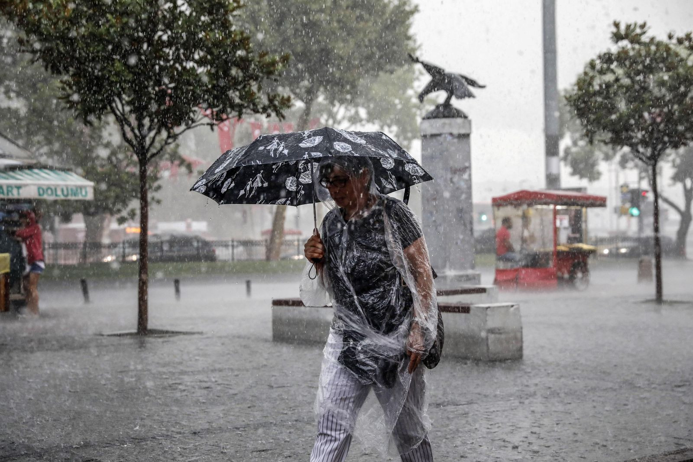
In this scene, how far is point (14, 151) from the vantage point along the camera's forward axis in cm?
1750

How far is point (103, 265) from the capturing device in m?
33.2

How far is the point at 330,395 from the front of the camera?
12.1 ft

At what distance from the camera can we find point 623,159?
5038 cm

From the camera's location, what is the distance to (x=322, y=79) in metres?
30.4

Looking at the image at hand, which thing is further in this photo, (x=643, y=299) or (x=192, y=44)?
(x=643, y=299)

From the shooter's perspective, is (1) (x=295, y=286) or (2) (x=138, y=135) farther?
(1) (x=295, y=286)

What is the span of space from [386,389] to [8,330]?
35.2 feet

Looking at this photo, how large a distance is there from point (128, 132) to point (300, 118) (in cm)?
934

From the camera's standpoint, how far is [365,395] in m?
3.75

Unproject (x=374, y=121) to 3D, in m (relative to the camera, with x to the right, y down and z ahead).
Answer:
(1.54, -5.96, 48.03)

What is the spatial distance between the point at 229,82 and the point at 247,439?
683cm

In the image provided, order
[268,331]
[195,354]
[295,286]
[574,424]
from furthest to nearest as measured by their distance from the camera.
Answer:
[295,286], [268,331], [195,354], [574,424]

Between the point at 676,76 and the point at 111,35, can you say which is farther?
the point at 676,76

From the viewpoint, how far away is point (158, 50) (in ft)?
36.5

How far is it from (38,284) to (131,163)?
228 inches

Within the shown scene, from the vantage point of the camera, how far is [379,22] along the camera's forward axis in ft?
101

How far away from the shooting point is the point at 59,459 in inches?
203

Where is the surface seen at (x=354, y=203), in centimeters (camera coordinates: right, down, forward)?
(3, -12, 381)

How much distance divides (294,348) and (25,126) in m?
23.4

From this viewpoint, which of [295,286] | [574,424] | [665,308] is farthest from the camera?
[295,286]

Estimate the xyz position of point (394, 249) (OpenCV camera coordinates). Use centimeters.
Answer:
(20, 8, 368)

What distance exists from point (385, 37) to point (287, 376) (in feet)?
81.1
